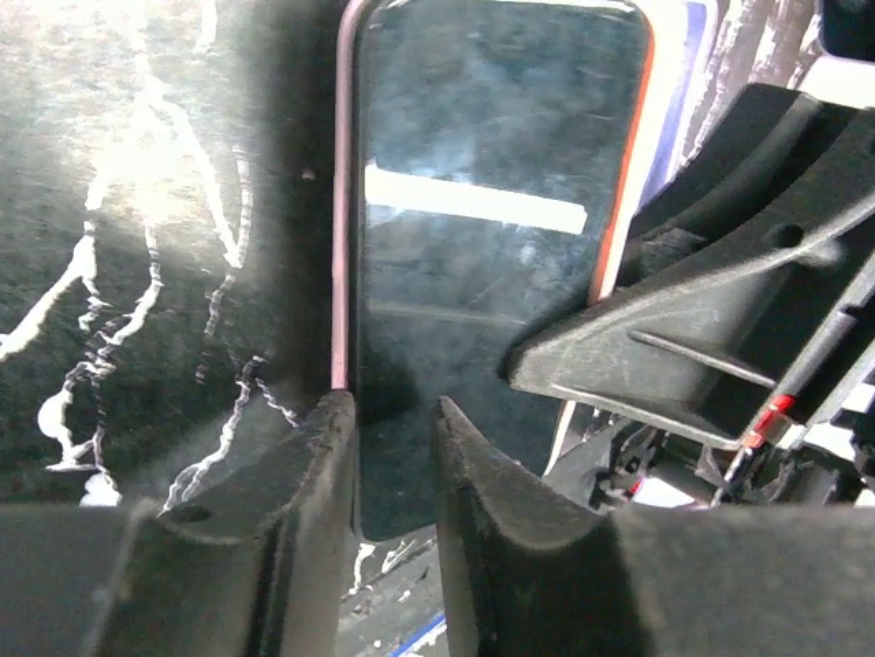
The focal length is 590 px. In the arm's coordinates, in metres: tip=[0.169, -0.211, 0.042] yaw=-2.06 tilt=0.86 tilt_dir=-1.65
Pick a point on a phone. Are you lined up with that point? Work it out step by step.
Phone: pixel (496, 89)
Going straight down, the gripper lands at: (382, 399)
Offset right in the picture ~ 0.027 m
Offset up in the picture ~ 0.072 m
Picture right, in the arm's axes = (cos(yaw), sin(yaw)) = (cos(-2.06), sin(-2.06)) = (-0.470, -0.883)
Picture up, in the arm's axes = (-sin(yaw), cos(yaw)) = (0.883, -0.470)
Move = offset right * picture right + offset up * picture up = 0.027 * (-0.470, -0.883) + 0.072 * (0.883, -0.470) = (0.051, -0.058) m
Target = tip + move = (0.169, -0.211) + (0.051, -0.058) = (0.220, -0.269) m
Length of the move = sqrt(0.051**2 + (-0.058)**2) = 0.077 m
Lined up (within 0.02 m)? 0.077 >= 0.02, so no
